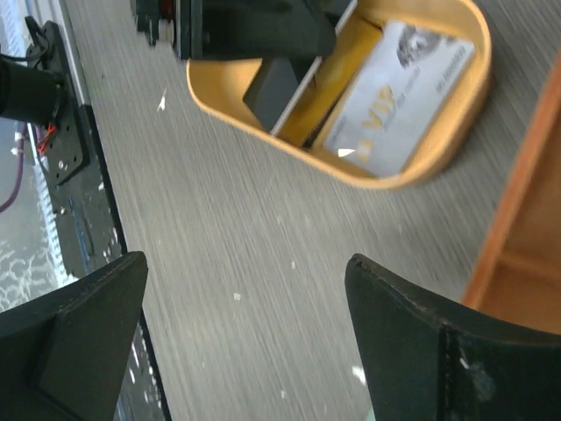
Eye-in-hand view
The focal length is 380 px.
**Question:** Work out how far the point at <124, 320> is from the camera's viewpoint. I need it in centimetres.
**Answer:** I'd say 12.0 centimetres.

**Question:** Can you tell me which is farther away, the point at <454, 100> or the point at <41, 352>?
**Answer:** Probably the point at <454, 100>.

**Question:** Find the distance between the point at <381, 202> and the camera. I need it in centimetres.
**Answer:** Looks like 24.2 centimetres.

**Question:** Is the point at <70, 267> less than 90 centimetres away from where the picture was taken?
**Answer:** Yep

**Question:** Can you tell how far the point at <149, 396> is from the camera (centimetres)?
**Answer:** I'd say 34.7 centimetres.

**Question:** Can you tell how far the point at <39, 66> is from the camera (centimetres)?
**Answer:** 43.8 centimetres, roughly.

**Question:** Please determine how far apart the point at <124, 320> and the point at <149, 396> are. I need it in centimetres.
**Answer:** My estimate is 27.7 centimetres.

